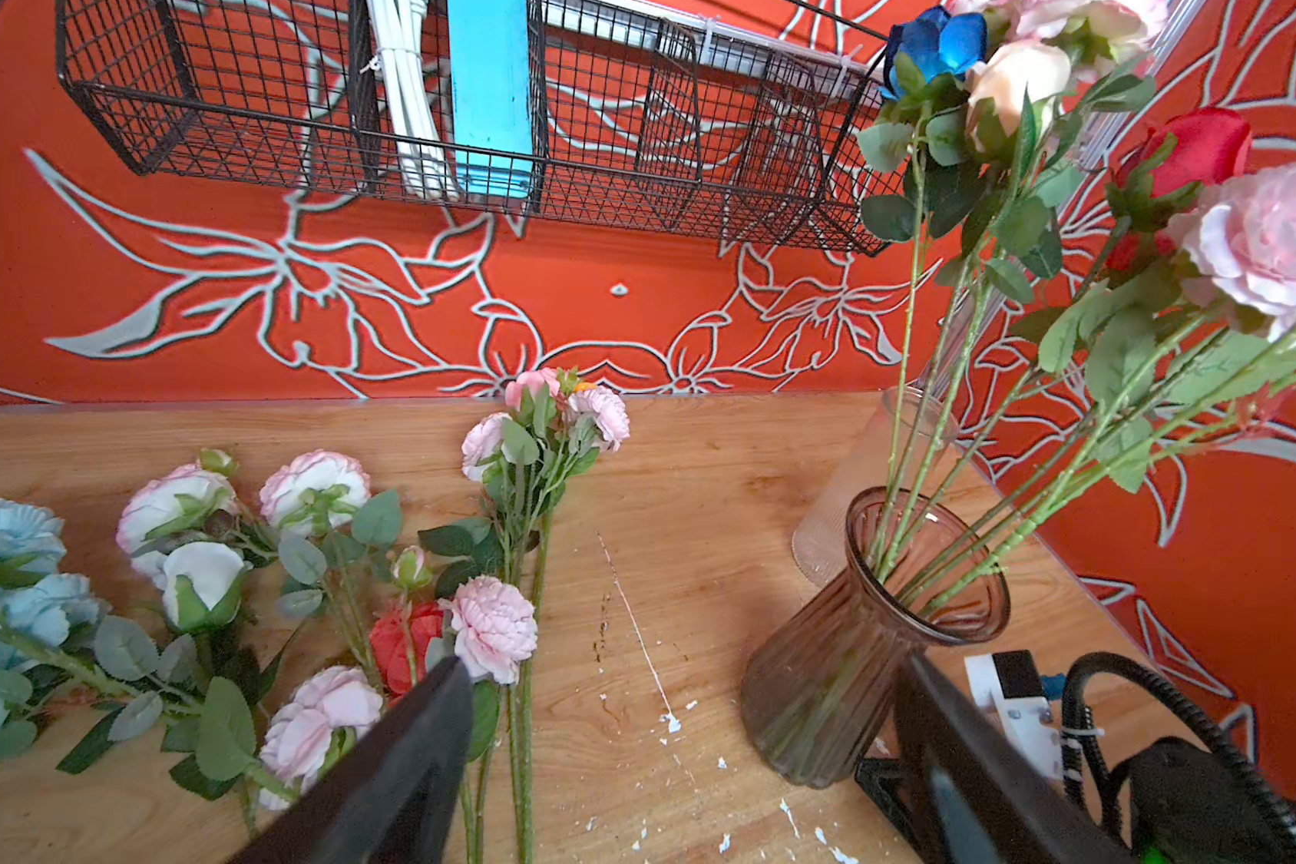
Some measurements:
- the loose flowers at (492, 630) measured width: 5.4 cm.
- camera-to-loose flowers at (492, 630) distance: 34.9 cm.
